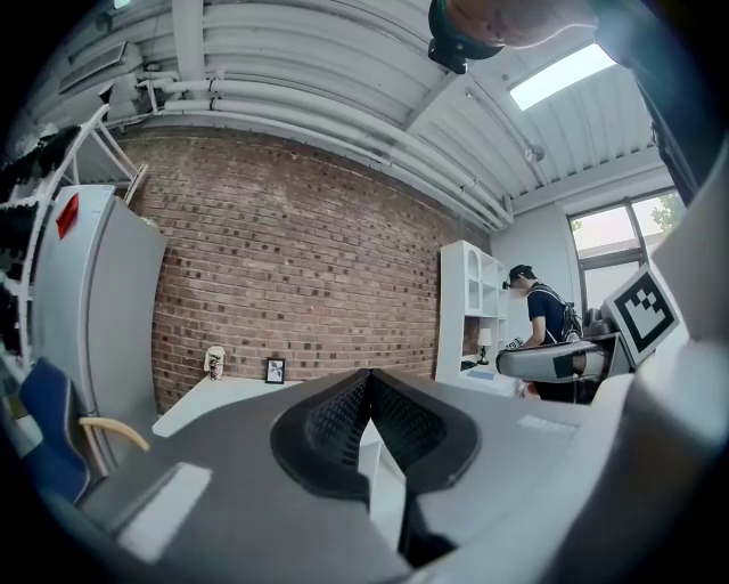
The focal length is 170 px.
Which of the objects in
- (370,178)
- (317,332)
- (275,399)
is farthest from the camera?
(370,178)

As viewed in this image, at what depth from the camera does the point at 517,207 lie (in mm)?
1834

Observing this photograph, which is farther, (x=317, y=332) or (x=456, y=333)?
(x=456, y=333)

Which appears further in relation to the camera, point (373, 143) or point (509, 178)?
point (509, 178)

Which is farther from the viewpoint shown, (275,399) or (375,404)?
(375,404)

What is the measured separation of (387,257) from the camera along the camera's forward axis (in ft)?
4.434

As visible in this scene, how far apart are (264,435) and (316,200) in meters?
1.325

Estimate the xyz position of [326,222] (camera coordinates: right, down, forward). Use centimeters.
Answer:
(-29.1, -45.1, 115.1)

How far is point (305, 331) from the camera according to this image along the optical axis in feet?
3.345

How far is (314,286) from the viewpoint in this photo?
42.35 inches

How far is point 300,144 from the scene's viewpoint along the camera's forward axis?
3.637ft

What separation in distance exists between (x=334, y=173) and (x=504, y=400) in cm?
153.9

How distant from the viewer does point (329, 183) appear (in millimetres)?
1193

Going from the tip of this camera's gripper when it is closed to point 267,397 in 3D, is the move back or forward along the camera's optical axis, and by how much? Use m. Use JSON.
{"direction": "back", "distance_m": 0.041}

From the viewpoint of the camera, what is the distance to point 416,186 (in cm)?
159.7

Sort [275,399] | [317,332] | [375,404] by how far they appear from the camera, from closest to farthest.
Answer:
[275,399]
[375,404]
[317,332]

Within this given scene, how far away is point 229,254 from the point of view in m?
0.855

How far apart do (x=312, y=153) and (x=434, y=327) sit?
1836mm

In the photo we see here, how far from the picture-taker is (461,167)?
5.050 feet

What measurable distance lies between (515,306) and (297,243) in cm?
237.7

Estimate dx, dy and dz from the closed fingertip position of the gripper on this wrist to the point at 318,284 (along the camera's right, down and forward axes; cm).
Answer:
(-32.7, -7.0, 97.7)

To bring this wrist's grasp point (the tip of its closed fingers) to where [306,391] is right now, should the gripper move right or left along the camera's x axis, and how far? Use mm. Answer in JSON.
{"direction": "left", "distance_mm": 39}

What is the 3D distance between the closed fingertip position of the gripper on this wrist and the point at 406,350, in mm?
1349

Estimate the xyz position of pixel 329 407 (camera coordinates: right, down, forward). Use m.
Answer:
(-0.017, 0.054, 0.067)

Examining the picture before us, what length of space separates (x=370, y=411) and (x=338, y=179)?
1.489 meters

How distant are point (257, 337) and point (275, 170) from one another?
1.137 m

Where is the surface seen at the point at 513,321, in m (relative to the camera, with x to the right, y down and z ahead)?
(1.745, 0.408, 1.693)
